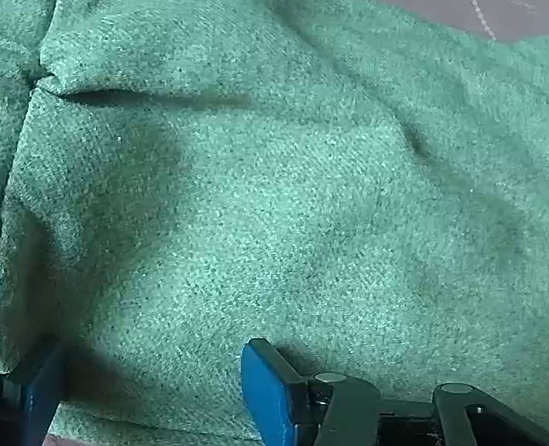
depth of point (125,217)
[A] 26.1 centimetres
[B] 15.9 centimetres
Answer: [B] 15.9 centimetres
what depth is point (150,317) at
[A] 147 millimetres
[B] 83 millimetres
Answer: [A] 147 millimetres
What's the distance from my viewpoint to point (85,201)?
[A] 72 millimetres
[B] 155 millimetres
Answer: [B] 155 millimetres
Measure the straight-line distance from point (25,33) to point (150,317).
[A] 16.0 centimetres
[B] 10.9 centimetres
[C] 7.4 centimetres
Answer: [B] 10.9 centimetres
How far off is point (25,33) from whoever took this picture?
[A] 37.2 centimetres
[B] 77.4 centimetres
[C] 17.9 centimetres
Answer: [C] 17.9 centimetres
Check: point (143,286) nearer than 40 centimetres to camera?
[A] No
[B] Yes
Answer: [B] Yes
